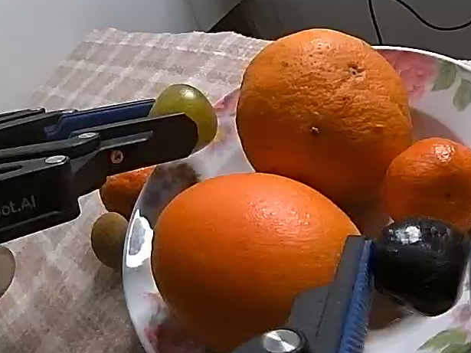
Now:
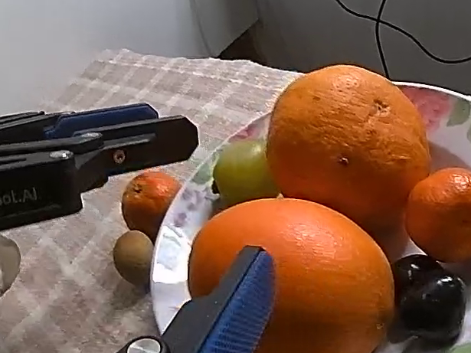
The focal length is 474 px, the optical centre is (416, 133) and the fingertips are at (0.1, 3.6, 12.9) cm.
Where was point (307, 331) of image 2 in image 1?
[272, 317]
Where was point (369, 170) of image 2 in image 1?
[343, 140]
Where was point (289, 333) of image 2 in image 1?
[253, 319]
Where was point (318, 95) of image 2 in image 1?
[287, 61]
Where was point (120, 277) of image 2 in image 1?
[99, 262]
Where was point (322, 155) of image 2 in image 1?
[290, 124]
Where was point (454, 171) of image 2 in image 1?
[435, 141]
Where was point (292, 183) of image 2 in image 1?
[262, 156]
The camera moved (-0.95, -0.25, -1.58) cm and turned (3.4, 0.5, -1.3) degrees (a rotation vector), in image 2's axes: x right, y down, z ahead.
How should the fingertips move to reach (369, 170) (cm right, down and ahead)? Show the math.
Match in image 1: (343, 140)
Lens distortion: small
With the camera's turn undone = (343, 140) rotated by (-3.4, -0.5, 1.3) degrees = (338, 167)
Parallax in x = 338 - 369 = -31 px
Pixels from centre = 338 - 416 = -78 px
Depth = (focal length * move right - pixels from centre * move ahead) / parallax = (474 * (-0.95) - (-78) * (-1.58)) / (-31) = (-450.3 - 123.24) / (-31) = -573.54 / (-31) = 18.5 cm
Right of the camera = (x - centre x) * depth / focal length = (369 - 416) * 18.5 / 474 = -1.8 cm
Down from the camera = (y - centre y) * depth / focal length = (170 - 133) * 18.5 / 474 = 1.4 cm
Offset = (right, down, depth) - fingertips = (-1.8, 1.4, 18.5) - (0.1, 3.6, 12.9) = (-1.9, -2.2, 5.6) cm
Would closing now pinch that exact spot? no
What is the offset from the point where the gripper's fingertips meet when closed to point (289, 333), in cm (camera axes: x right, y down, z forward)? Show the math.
Match in image 1: (253, 319)
Lens distortion: too large to triangulate
Depth ≈ 13.3 cm
Right of the camera ≈ -3.9 cm
Down from the camera ≈ 6.2 cm
Offset = (right, down, depth) - fingertips = (-3.9, 6.2, 13.3) - (0.1, 3.6, 12.9) = (-4.0, 2.6, 0.4) cm
Would closing now pinch that exact spot? no
